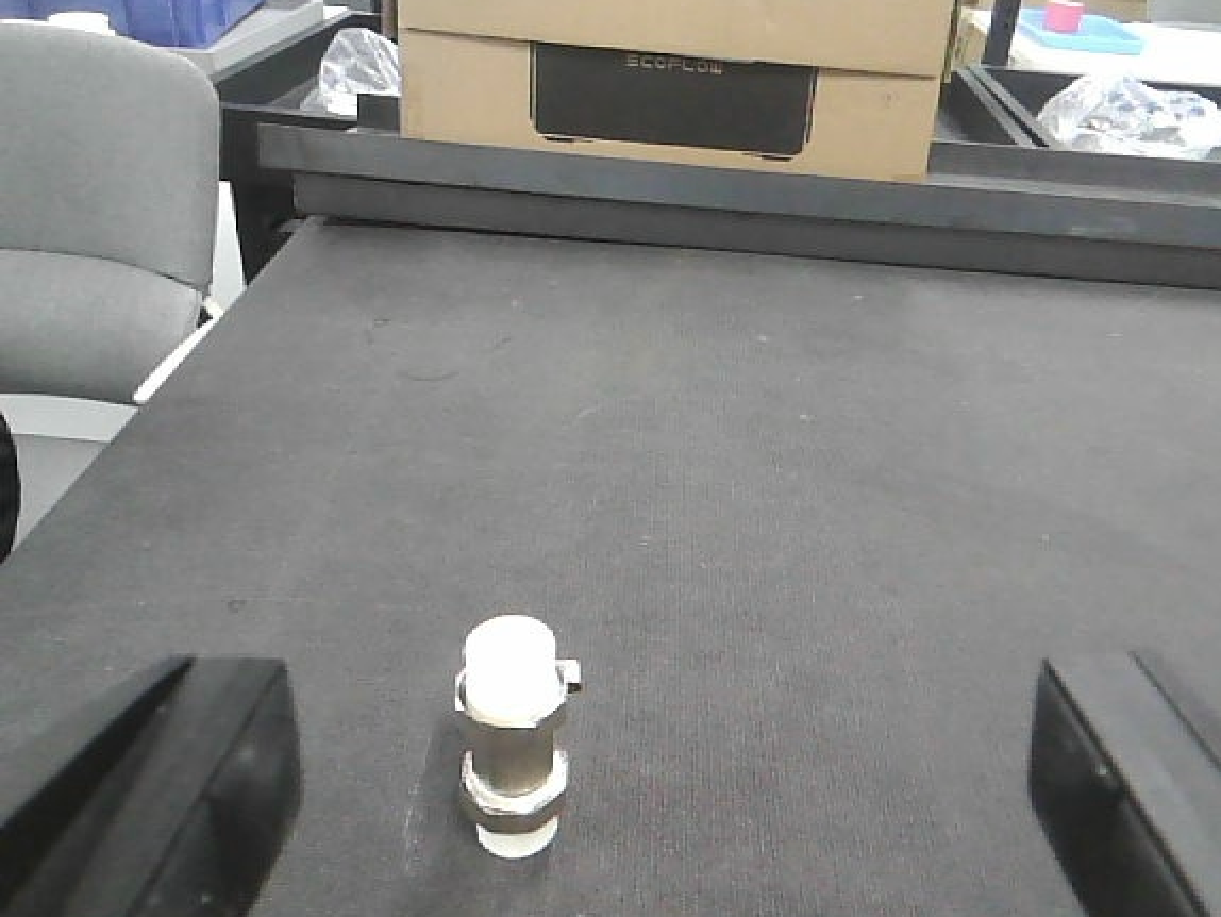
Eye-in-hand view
Determine the length of the cardboard box at (490, 92).
A: 68 cm
B: 156 cm
C: 45 cm
D: 103 cm
C
Can I get the width of the cardboard box at (490, 92)?
A: 9 cm
B: 5 cm
A
How much distance separates the camera from the cardboard box at (490, 92)?
A: 89 cm
B: 54 cm
A
